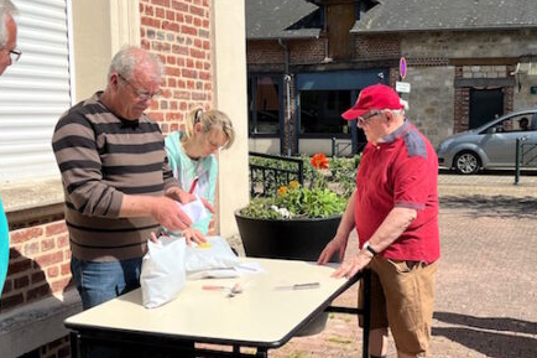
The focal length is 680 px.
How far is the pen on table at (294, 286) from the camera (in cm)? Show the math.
Edge pixels: (274, 288), (319, 285)
True size ≈ 23.2 cm
Apparent size = √((319 - 274)² + (288 - 285)²) = 45 px
Distance = focal length × true size / apparent size = 680 × 23.2 / 45 = 350.6 cm
